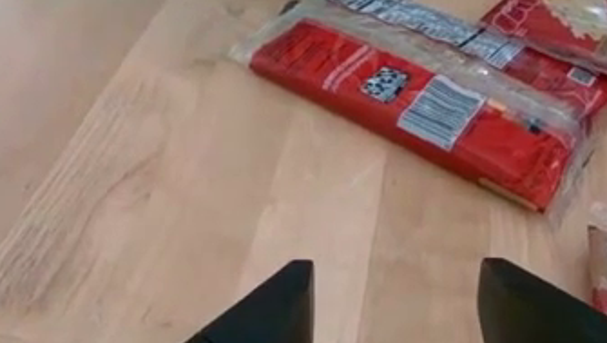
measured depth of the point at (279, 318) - 7.9 centimetres
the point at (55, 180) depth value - 25.1 centimetres
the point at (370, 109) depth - 27.2 centimetres
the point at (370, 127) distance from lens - 27.5 centimetres
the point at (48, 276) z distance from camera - 22.0 centimetres
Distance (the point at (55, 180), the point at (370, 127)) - 13.9 centimetres
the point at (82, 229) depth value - 23.5 centimetres
